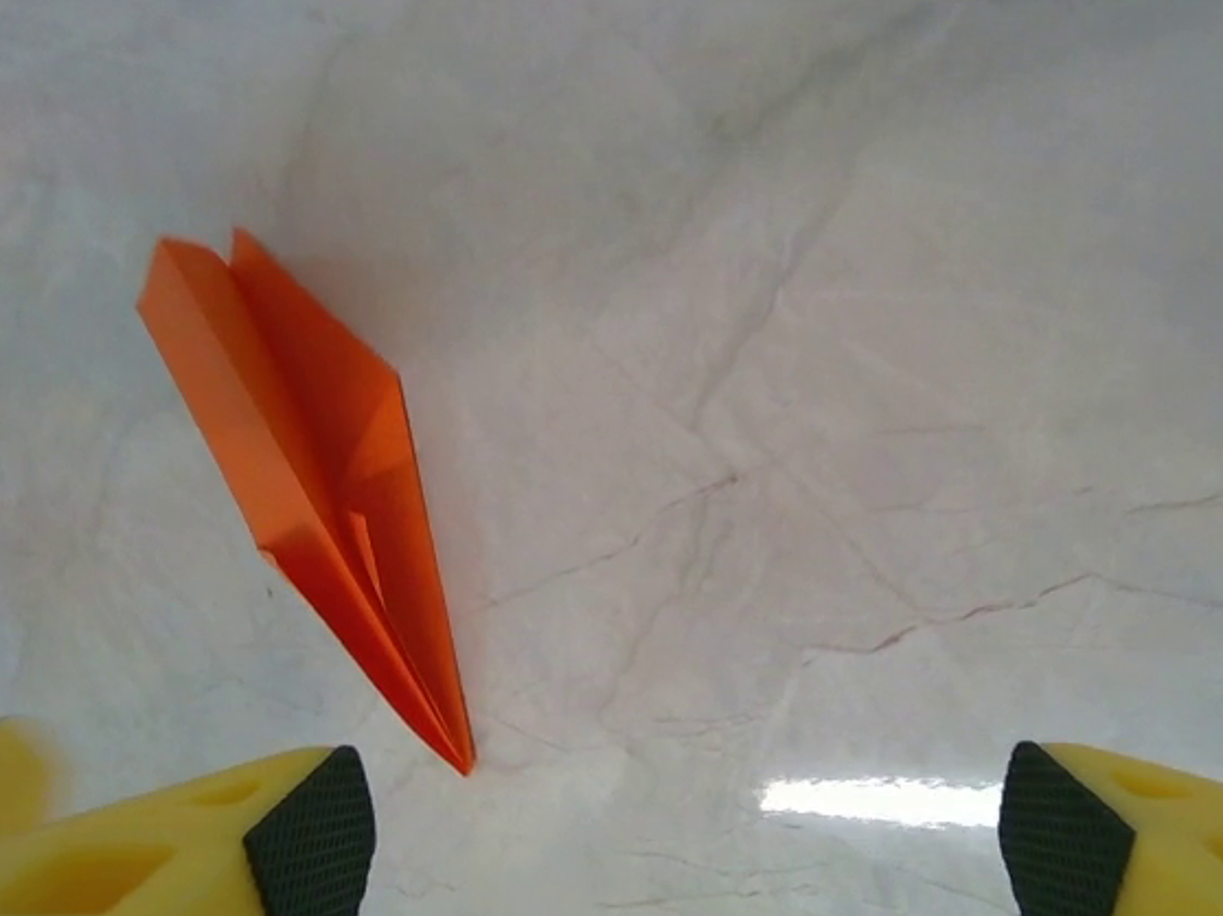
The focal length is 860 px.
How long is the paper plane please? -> 19.8 cm
